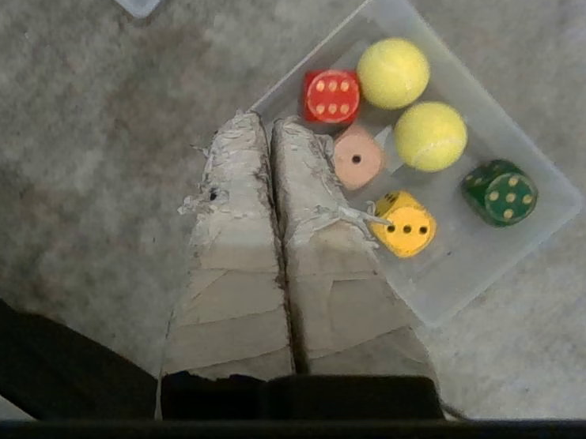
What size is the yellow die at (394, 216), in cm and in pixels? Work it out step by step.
Real size ≈ 6.0 cm
Edges: (378, 200), (424, 247)
Apparent size = √((424 − 378)² + (247 − 200)²) = 66 px
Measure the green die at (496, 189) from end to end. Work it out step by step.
Real size ≈ 6.1 cm
Edges: (475, 168), (524, 217)
Apparent size = √((524 − 475)² + (217 − 168)²) = 69 px
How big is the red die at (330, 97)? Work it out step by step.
Real size ≈ 4.9 cm
Edges: (304, 97), (359, 97)
Apparent size = 359 − 304 = 55 px
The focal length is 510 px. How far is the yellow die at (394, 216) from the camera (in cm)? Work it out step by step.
Depth = focal length × real size / apparent size = 510 × 6.0 / 66 = 46.4 cm
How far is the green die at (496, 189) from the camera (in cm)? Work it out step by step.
Depth = focal length × real size / apparent size = 510 × 6.1 / 69 = 45.1 cm
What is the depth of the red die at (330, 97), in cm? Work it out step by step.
Depth = focal length × real size / apparent size = 510 × 4.9 / 55 = 45.4 cm
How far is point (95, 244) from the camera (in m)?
0.544
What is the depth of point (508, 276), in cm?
52.4
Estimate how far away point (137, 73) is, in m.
0.521
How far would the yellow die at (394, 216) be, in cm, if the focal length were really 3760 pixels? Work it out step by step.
Depth = focal length × real size / apparent size = 3760 × 6.0 / 66 = 341.8 cm
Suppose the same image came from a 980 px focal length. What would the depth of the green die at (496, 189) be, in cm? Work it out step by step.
Depth = focal length × real size / apparent size = 980 × 6.1 / 69 = 86.6 cm
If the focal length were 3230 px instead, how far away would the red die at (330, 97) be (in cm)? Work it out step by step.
Depth = focal length × real size / apparent size = 3230 × 4.9 / 55 = 287.8 cm
